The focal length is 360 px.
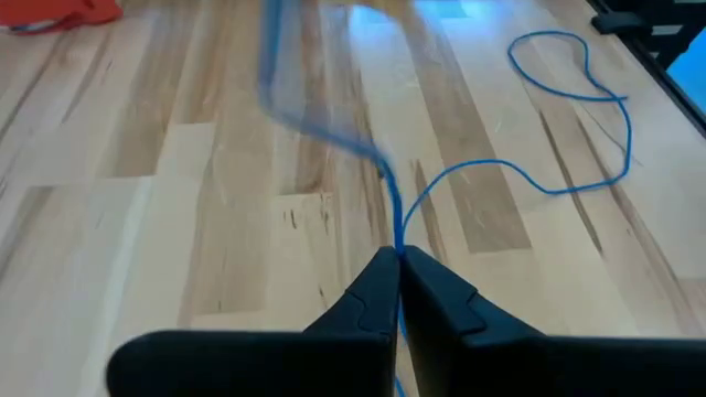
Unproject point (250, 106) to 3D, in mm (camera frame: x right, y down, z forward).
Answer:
(-90, -82, 307)

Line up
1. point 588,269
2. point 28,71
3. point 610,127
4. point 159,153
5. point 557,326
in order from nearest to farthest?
point 557,326 < point 588,269 < point 159,153 < point 610,127 < point 28,71

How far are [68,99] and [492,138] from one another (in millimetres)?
363

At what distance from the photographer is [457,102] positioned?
1.036 feet

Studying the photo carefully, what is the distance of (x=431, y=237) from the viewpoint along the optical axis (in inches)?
9.46

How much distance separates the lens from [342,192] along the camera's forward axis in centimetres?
25.9

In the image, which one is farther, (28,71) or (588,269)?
(28,71)

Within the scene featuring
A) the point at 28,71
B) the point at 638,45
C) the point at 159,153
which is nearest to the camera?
the point at 159,153

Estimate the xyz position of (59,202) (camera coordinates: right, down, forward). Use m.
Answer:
(-0.210, 0.000, 0.249)

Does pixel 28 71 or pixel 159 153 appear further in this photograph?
pixel 28 71

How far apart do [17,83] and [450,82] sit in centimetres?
39.1

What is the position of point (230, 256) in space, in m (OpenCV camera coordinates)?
(-0.081, 0.035, 0.230)

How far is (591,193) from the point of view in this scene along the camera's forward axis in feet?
0.862

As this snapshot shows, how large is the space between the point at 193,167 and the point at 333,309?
0.785ft

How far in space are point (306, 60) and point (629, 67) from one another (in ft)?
1.042

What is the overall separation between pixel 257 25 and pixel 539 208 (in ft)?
1.070

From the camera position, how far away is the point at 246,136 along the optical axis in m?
0.288

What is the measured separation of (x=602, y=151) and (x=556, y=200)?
72 mm

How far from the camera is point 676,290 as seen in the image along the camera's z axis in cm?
22.2

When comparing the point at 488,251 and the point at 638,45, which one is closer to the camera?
the point at 488,251

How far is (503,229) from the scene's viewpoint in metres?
0.245

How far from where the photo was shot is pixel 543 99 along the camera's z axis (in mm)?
320

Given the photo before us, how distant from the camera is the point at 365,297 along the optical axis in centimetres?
7.0
